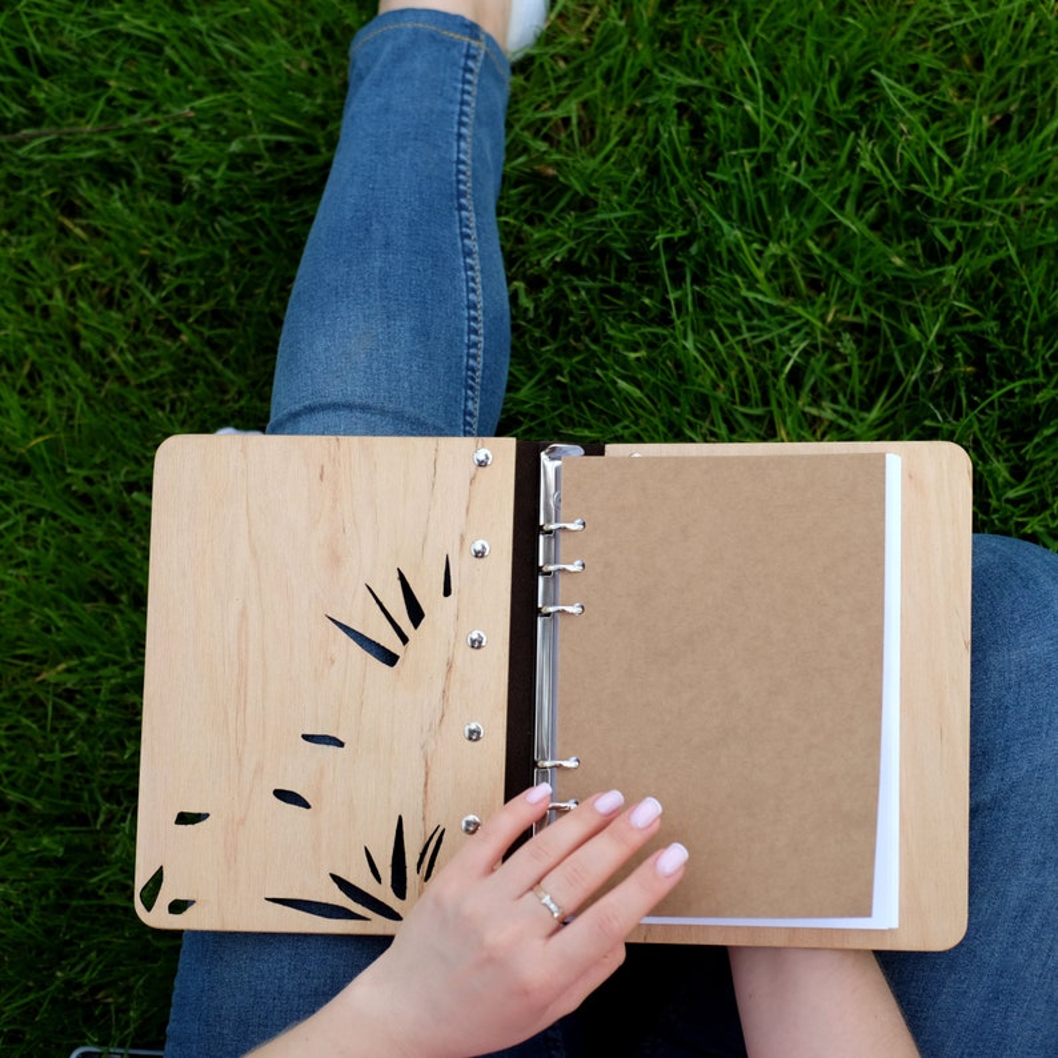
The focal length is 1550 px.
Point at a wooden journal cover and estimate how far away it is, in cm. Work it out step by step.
Position in the image: (642, 677)
Opposite edges: (149, 670), (962, 684)
Apparent span = sqrt((962 - 149)^2 + (684 - 670)^2) = 813 px
True span: about 37.1 cm
Depth = focal length * true span / apparent span = 1550 * 37.1 / 813 = 70.7 cm
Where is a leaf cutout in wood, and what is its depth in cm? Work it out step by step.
Position in the image: (319, 908)
Opposite edges: (265, 898), (367, 917)
Apparent span = sqrt((367 - 265)^2 + (917 - 898)^2) = 104 px
True span: about 4.8 cm
Depth = focal length * true span / apparent span = 1550 * 4.8 / 104 = 71.5 cm
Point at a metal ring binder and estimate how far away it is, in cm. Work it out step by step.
Position in the image: (552, 610)
Opposite edges: (546, 824), (554, 445)
Apparent span = sqrt((554 - 546)^2 + (824 - 445)^2) = 379 px
True span: about 17.5 cm
Depth = focal length * true span / apparent span = 1550 * 17.5 / 379 = 71.6 cm
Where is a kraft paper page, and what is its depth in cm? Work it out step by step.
Position in the image: (741, 673)
Opposite edges: (693, 461), (793, 917)
Apparent span = sqrt((793 - 693)^2 + (917 - 461)^2) = 467 px
True span: about 20.8 cm
Depth = focal length * true span / apparent span = 1550 * 20.8 / 467 = 69.0 cm
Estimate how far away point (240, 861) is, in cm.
71.8
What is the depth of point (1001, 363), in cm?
93.2
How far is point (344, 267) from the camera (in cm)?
81.8
